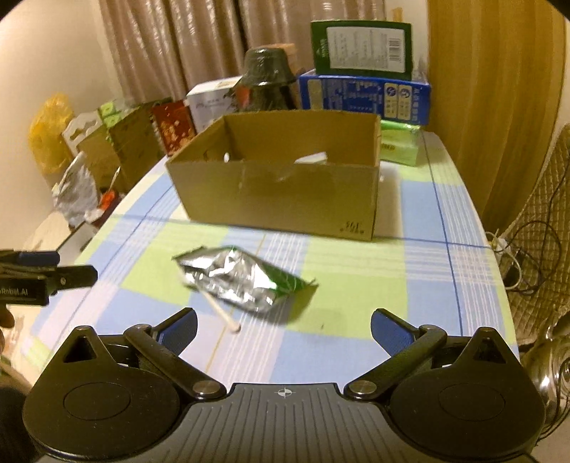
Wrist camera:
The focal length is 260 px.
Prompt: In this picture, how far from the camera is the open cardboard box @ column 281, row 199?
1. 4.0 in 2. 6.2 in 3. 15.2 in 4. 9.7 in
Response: 3. 15.2 in

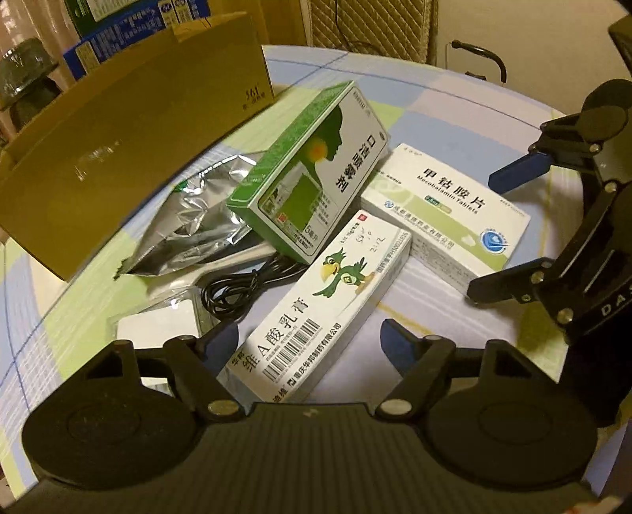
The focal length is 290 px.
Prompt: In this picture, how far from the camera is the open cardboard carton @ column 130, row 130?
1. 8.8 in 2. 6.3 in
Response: 1. 8.8 in

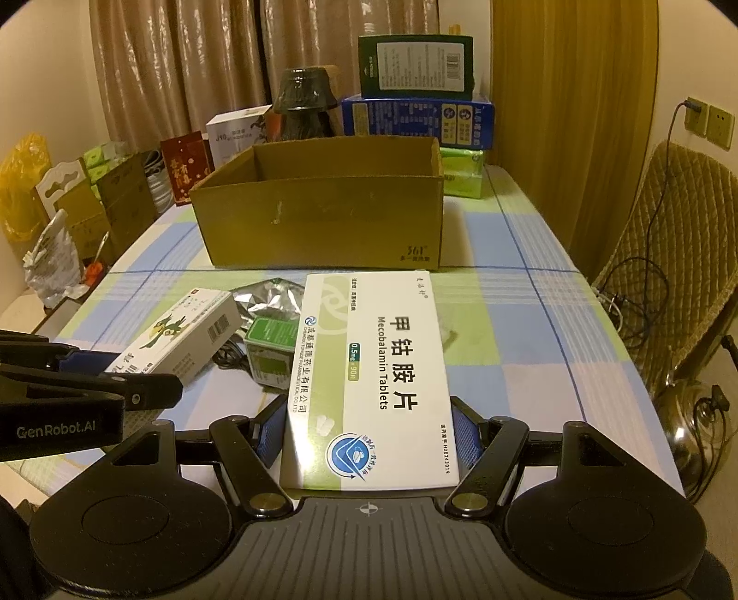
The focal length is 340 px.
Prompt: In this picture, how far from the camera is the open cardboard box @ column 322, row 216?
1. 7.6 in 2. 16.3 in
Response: 2. 16.3 in

